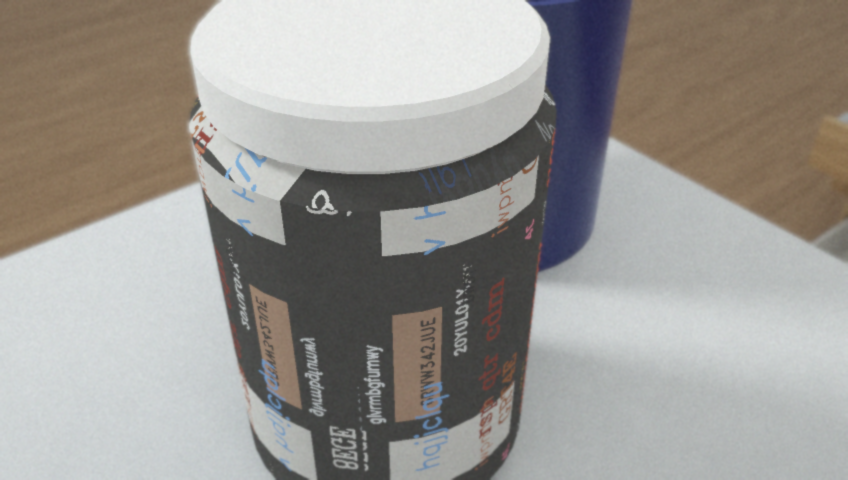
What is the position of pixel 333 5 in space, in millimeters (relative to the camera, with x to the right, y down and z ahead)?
(-21, -54, 185)

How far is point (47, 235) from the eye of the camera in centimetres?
139.3

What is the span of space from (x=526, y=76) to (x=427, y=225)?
0.117ft

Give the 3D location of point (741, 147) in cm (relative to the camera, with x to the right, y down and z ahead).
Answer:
(63.4, -18.5, 162.0)

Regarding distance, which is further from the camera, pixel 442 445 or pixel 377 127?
pixel 442 445

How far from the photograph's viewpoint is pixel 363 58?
6.47 inches

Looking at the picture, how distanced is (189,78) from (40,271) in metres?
1.62

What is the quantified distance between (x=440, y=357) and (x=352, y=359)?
2.0 cm

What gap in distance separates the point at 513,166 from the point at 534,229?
25 mm

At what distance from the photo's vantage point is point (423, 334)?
0.18 metres

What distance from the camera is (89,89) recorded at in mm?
1800

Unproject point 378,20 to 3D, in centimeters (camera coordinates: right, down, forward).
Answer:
(-1.0, -4.8, 17.9)

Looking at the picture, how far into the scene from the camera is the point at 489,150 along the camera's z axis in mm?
166

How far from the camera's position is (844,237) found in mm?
1342

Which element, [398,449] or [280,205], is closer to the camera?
[280,205]

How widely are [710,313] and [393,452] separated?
148 millimetres

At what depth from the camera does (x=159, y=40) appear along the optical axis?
1996 millimetres

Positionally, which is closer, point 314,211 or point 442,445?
point 314,211

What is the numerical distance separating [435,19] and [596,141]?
12.9cm

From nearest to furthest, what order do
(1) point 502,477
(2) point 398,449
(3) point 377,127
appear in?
1. (3) point 377,127
2. (2) point 398,449
3. (1) point 502,477

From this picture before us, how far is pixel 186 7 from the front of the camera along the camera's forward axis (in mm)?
2154

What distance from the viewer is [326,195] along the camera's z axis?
158mm

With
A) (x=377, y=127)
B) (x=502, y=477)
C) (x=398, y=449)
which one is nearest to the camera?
(x=377, y=127)
